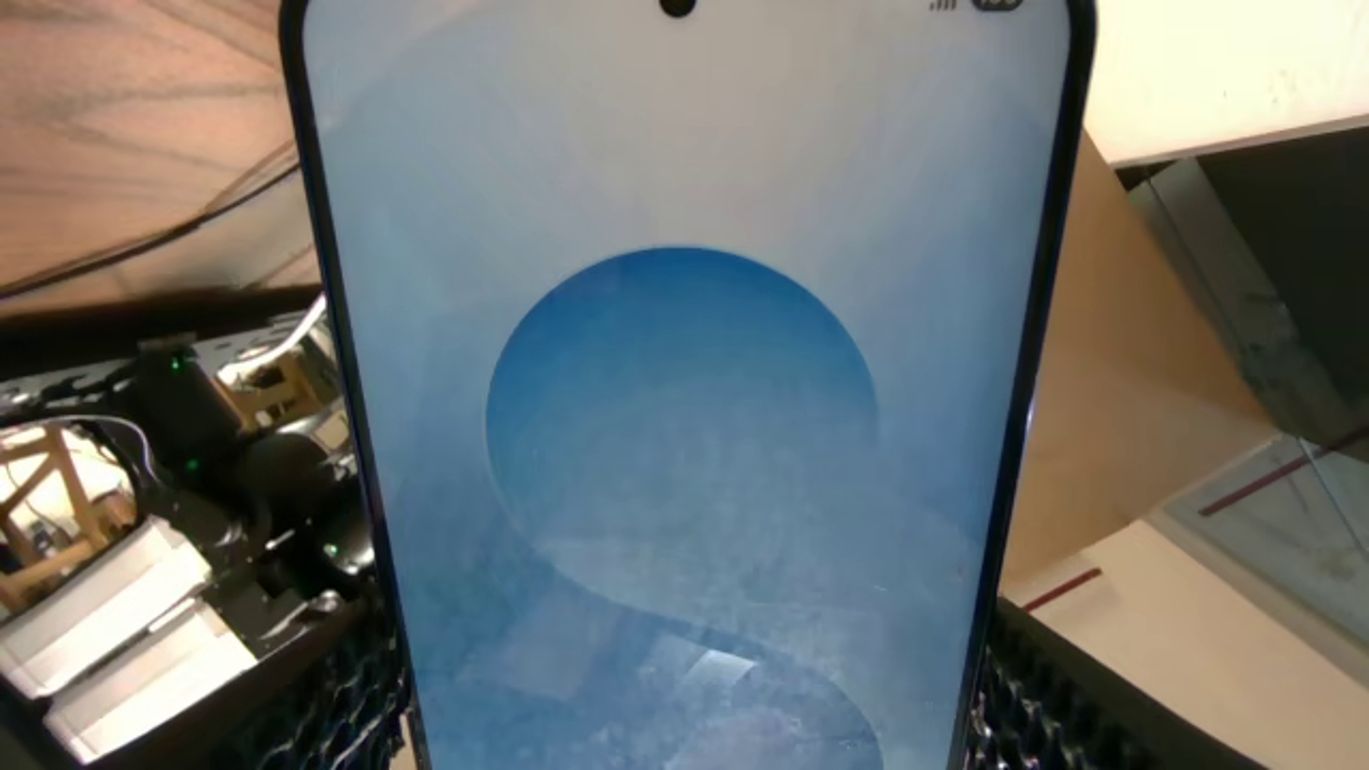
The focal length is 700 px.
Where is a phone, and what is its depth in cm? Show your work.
Location: (691, 212)
Edges: (347, 385), (1032, 385)
Size in the image = 1032 − 347 = 685 px
Real size ≈ 7.6 cm
Distance from the camera = focal length × real size / size in the image = 700 × 7.6 / 685 = 7.8 cm
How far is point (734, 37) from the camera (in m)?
0.06
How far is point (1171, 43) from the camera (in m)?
0.63
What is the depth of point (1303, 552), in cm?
227.3
